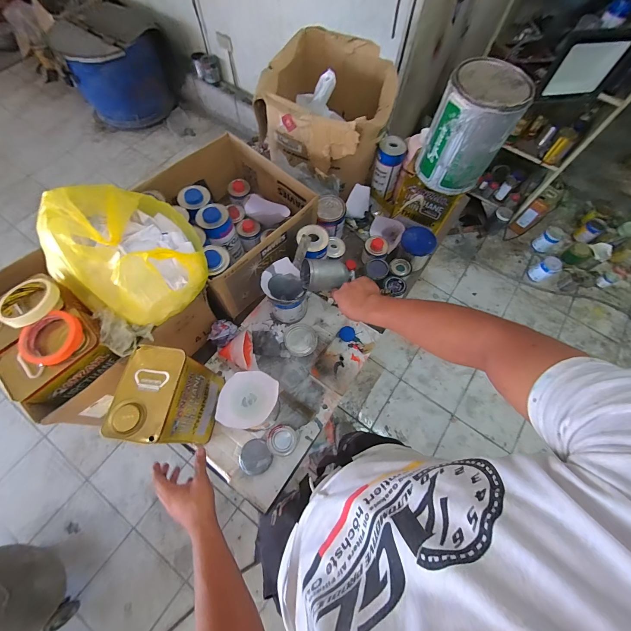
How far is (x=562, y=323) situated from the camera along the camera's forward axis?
1.73m

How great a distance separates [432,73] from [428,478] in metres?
1.89

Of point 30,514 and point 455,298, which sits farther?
point 455,298

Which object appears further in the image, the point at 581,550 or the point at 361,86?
the point at 361,86

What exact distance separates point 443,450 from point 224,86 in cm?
270.4

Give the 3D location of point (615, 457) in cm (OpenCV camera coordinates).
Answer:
(19.0, 9.0, 18.3)

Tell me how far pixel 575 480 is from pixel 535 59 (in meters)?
1.59

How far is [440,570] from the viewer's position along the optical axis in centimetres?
20.7

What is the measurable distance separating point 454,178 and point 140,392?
82.3cm

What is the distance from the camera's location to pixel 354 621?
8.83 inches

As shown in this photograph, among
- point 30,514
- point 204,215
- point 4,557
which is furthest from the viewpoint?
point 30,514

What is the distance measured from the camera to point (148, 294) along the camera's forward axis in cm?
54.6

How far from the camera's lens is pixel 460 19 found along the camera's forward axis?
1.41 meters

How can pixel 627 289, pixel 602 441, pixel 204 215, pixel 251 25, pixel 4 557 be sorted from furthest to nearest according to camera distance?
pixel 627 289, pixel 251 25, pixel 4 557, pixel 204 215, pixel 602 441

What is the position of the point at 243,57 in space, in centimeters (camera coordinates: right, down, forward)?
(-46.7, -166.7, 186.9)

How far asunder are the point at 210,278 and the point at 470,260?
5.752 feet

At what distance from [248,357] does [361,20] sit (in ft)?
5.00

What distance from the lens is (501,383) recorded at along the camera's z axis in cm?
33.7

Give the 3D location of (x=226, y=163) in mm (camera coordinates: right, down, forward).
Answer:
(-278, -477, 907)

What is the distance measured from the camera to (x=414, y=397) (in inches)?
57.78

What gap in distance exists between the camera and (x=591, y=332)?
1.70 meters

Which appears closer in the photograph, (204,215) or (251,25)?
(204,215)

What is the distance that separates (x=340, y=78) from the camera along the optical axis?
961 mm
